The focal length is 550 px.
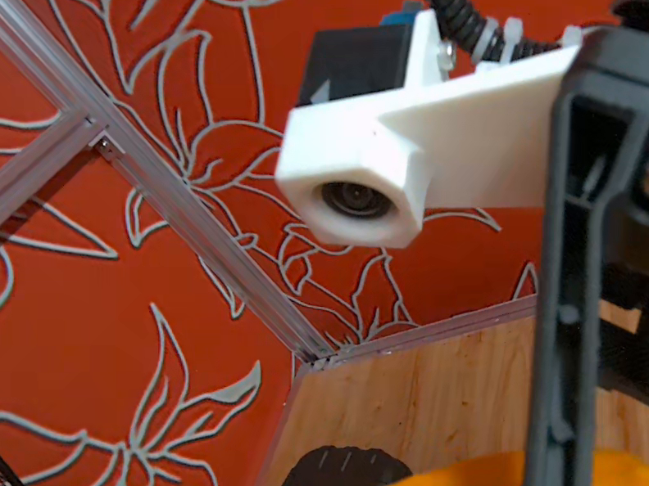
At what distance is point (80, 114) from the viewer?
2.275 feet

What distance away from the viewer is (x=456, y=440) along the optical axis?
54.9 centimetres

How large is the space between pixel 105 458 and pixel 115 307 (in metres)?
0.152

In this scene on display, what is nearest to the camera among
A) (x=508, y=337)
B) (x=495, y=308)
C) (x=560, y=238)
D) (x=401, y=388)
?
(x=560, y=238)

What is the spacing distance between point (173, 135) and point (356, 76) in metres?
0.616

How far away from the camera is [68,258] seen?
0.664 meters

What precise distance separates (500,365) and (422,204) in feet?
1.639

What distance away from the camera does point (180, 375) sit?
718mm

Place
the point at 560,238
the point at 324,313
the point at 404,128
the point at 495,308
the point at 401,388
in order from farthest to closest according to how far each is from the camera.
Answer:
the point at 324,313, the point at 495,308, the point at 401,388, the point at 404,128, the point at 560,238

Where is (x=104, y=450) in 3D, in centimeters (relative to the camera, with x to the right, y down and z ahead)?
(-21.3, 20.1, 62.5)

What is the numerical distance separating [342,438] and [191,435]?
17.8cm

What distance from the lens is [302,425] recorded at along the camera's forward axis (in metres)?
0.740

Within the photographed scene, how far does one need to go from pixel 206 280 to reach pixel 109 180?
0.156 meters

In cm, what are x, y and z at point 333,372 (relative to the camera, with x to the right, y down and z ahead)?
(1.9, 16.9, 77.3)

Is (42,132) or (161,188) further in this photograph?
(161,188)

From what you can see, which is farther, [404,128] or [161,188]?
[161,188]

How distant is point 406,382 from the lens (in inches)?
26.16

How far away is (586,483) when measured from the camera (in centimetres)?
6.5

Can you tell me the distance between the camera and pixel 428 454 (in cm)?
56.2

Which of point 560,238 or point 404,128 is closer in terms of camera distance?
point 560,238

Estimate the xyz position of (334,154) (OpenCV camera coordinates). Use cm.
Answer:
(0.4, -1.9, 13.2)

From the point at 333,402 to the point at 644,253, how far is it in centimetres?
68.1

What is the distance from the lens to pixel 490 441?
521mm
